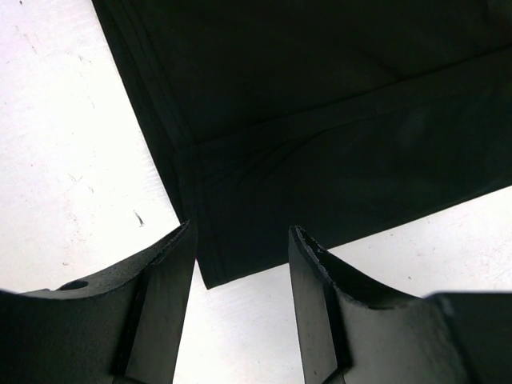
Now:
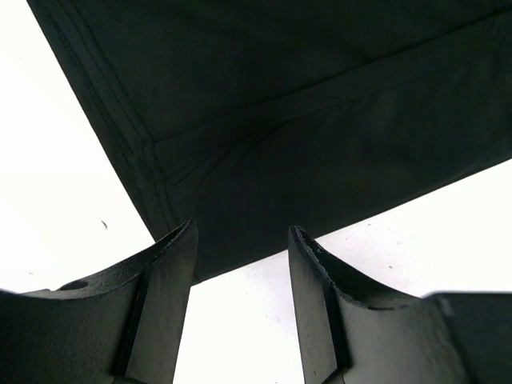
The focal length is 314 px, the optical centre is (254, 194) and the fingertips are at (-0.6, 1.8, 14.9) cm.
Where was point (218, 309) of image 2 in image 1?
[240, 310]
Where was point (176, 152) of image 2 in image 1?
[216, 154]
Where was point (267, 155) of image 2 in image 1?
[300, 162]
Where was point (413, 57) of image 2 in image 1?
[444, 76]
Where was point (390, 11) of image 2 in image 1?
[425, 33]
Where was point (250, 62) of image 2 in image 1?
[292, 73]
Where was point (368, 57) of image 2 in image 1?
[403, 74]
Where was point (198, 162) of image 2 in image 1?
[237, 165]
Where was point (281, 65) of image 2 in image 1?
[319, 78]
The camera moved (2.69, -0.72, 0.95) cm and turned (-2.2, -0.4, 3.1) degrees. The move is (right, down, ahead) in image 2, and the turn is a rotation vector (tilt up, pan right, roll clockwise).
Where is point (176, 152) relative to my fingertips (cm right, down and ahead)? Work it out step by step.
In image 1: (216, 154)
Lens distortion: small
Without the rotation = (216, 154) rotated by (2.2, 0.4, -3.1) degrees = (216, 144)
Parallax in x = 216 - 176 = 40 px
Pixels from centre = 216 - 254 = -38 px
Depth = (focal length · move right - pixels from centre · move ahead) / parallax = (314 · 2.69 - (-38) · 0.95) / 40 = (844.66 - (-36.1)) / 40 = 880.76 / 40 = 22.0 cm
Right of the camera = (x - centre x) · depth / focal length = (176 - 254) · 22.0 / 314 = -5.5 cm
Down from the camera = (y - centre y) · depth / focal length = (152 - 194) · 22.0 / 314 = -2.9 cm
Offset = (right, down, depth) - fingertips = (-5.5, -2.9, 22.0) - (-0.6, 1.8, 14.9) = (-4.9, -4.7, 7.1) cm
Between the fingers? no
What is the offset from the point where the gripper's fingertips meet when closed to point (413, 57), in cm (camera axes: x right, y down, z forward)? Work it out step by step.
In image 1: (444, 76)
Lens distortion: small
Without the rotation = (444, 76) rotated by (2.2, 0.4, -3.1) degrees = (443, 51)
Parallax in x = 443 - 413 = 30 px
Pixels from centre = 443 - 254 = 189 px
Depth = (focal length · move right - pixels from centre · move ahead) / parallax = (314 · 2.69 - 189 · 0.95) / 30 = (844.66 - 179.55) / 30 = 665.11 / 30 = 22.2 cm
Right of the camera = (x - centre x) · depth / focal length = (413 - 254) · 22.2 / 314 = 11.2 cm
Down from the camera = (y - centre y) · depth / focal length = (57 - 194) · 22.2 / 314 = -9.7 cm
Offset = (right, down, depth) - fingertips = (11.2, -9.7, 22.2) - (-0.6, 1.8, 14.9) = (11.8, -11.5, 7.3) cm
Between the fingers? no
